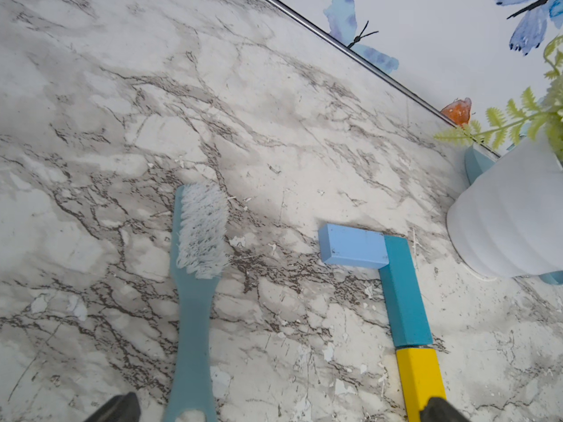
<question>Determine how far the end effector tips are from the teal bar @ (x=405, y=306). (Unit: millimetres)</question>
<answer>189 millimetres.</answer>
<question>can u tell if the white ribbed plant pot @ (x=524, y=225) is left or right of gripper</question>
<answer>Right.</answer>
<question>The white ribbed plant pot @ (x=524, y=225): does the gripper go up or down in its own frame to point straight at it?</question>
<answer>Down.</answer>
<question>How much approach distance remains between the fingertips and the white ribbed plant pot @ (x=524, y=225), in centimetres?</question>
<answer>17.6 centimetres.</answer>
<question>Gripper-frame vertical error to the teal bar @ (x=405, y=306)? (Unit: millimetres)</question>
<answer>Down by 72 millimetres.</answer>
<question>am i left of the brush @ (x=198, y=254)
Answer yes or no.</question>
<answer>No.</answer>
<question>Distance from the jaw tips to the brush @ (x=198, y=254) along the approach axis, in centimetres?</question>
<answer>10.8 centimetres.</answer>
